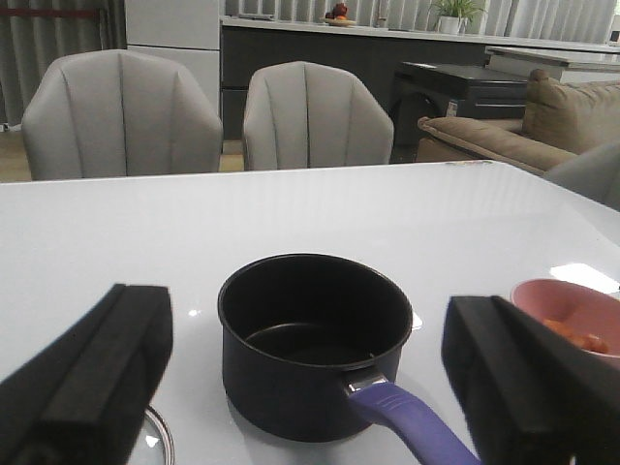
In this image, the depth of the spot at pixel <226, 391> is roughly 421 millimetres.
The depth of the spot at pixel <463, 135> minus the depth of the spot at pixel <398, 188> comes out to 817 millimetres.
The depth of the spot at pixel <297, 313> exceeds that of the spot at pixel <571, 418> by 439 millimetres.
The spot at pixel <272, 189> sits 882 millimetres from the camera.
